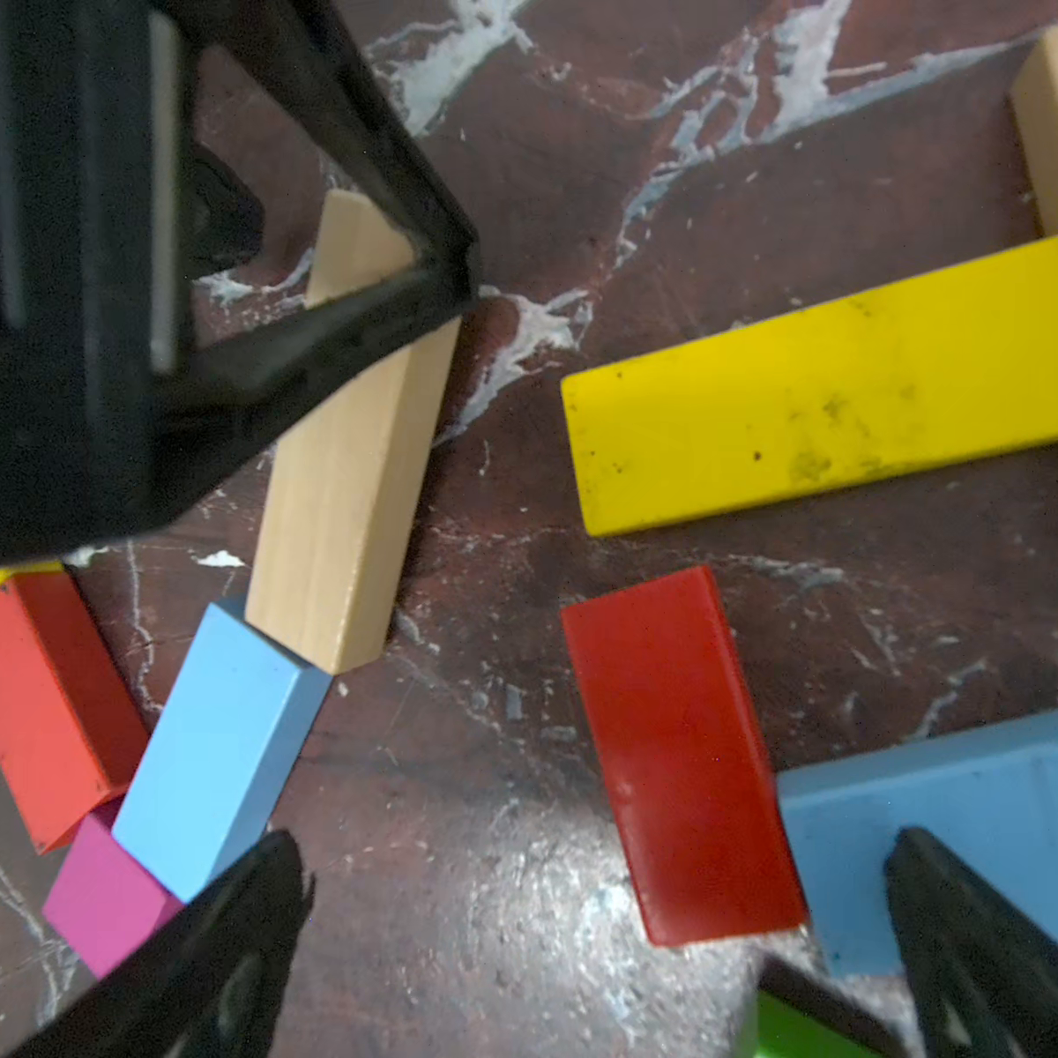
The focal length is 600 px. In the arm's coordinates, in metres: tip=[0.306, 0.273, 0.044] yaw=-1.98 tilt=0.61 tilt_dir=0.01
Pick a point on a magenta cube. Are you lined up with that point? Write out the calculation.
Magenta cube: pixel (108, 909)
Going straight down, the gripper lands at: (618, 819)
Gap right in the picture ≈ -0.124 m
Gap up in the picture ≈ -0.034 m
Picture right, in the arm's axes = (cos(yaw), sin(yaw)) = (cos(-1.98), sin(-1.98)) = (-0.398, -0.917)
Picture up, in the arm's axes = (-sin(yaw), cos(yaw)) = (0.917, -0.398)
Move = gap right · picture right + gap up · picture up = -0.124 · (-0.398, -0.917) + (-0.034) · (0.917, -0.398) = (0.018, 0.127) m
Target = tip + move = (0.306, 0.273) + (0.018, 0.127) = (0.324, 0.400) m
Distance to move = √(0.018² + 0.127²) = 0.128 m
Lined up (within 0.02 m)? 0.128 ≥ 0.02, so no
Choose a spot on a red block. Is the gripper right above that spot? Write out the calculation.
Red block: pixel (684, 758)
Going straight down, the gripper lands at: (618, 819)
Gap right in the picture ≈ 0.013 m
Gap up in the picture ≈ 0.011 m
Picture right, in the arm's axes = (cos(yaw), sin(yaw)) = (cos(-1.98), sin(-1.98)) = (-0.398, -0.917)
Picture up, in the arm's axes = (-sin(yaw), cos(yaw)) = (0.917, -0.398)
Move = gap right · picture right + gap up · picture up = 0.013 · (-0.398, -0.917) + 0.011 · (0.917, -0.398) = (0.005, -0.016) m
Target = tip + move = (0.306, 0.273) + (0.005, -0.016) = (0.311, 0.257) m
Distance to move = √(0.005² + (-0.016)²) = 0.017 m
Lined up (within 0.02 m)? 0.017 < 0.02, so yes
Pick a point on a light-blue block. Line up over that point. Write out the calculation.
Light-blue block: pixel (243, 707)
Going straight down, the gripper lands at: (618, 819)
Gap right in the picture ≈ -0.085 m
Gap up in the picture ≈ 0.013 m
Picture right, in the arm's axes = (cos(yaw), sin(yaw)) = (cos(-1.98), sin(-1.98)) = (-0.398, -0.917)
Picture up, in the arm's axes = (-sin(yaw), cos(yaw)) = (0.917, -0.398)
Move = gap right · picture right + gap up · picture up = -0.085 · (-0.398, -0.917) + 0.013 · (0.917, -0.398) = (0.046, 0.073) m
Target = tip + move = (0.306, 0.273) + (0.046, 0.073) = (0.352, 0.346) m
Distance to move = √(0.046² + 0.073²) = 0.086 m
Lined up to begin with (within 0.02 m)? 0.086 ≥ 0.02, so no
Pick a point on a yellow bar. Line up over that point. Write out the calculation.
Yellow bar: pixel (954, 365)
Going straight down, the gripper lands at: (618, 819)
Gap right in the picture ≈ 0.058 m
Gap up in the picture ≈ 0.075 m
Picture right, in the arm's axes = (cos(yaw), sin(yaw)) = (cos(-1.98), sin(-1.98)) = (-0.398, -0.917)
Picture up, in the arm's axes = (-sin(yaw), cos(yaw)) = (0.917, -0.398)
Move = gap right · picture right + gap up · picture up = 0.058 · (-0.398, -0.917) + 0.075 · (0.917, -0.398) = (0.046, -0.083) m
Target = tip + move = (0.306, 0.273) + (0.046, -0.083) = (0.352, 0.190) m
Distance to move = √(0.046² + (-0.083)²) = 0.095 m
Lined up to begin with (within 0.02 m)? 0.095 ≥ 0.02, so no
